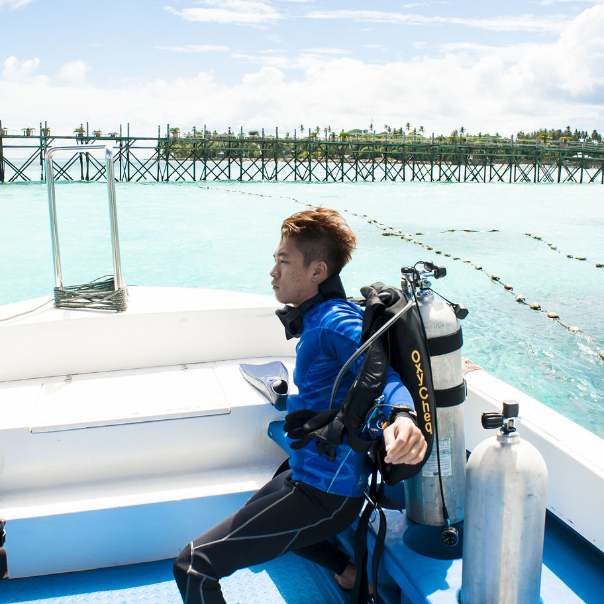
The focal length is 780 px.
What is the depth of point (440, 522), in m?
2.115
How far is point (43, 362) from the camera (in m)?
3.180
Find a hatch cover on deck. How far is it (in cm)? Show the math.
Pixel: (127, 397)
Endpoints: (34, 410), (220, 389)
Size in the image = sqrt((220 - 34)**2 + (410 - 389)**2) = 187 px
True size ~ 68.7 cm
Depth = focal length * true size / size in the image = 780 * 68.7 / 187 = 286.6 cm
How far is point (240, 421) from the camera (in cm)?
275.6
